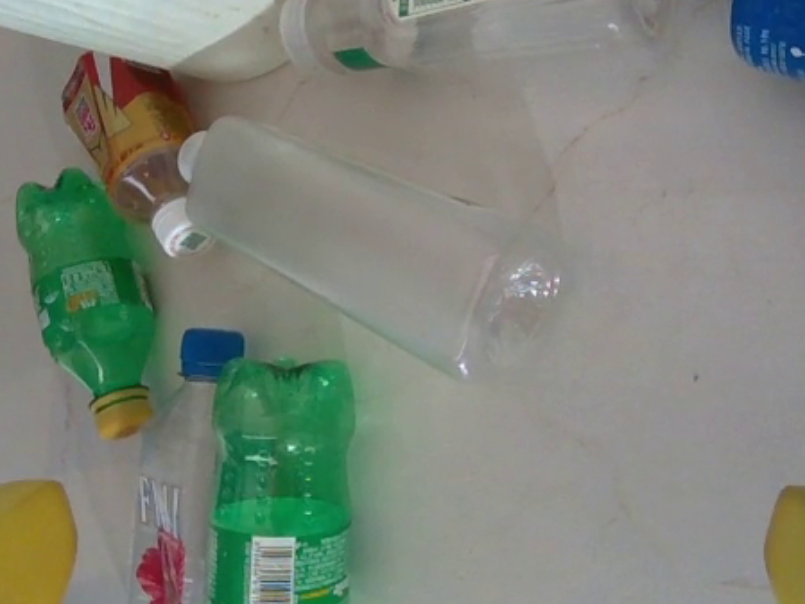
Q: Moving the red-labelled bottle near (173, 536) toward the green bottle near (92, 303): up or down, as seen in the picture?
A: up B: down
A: A
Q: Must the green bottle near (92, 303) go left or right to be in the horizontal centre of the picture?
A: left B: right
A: B
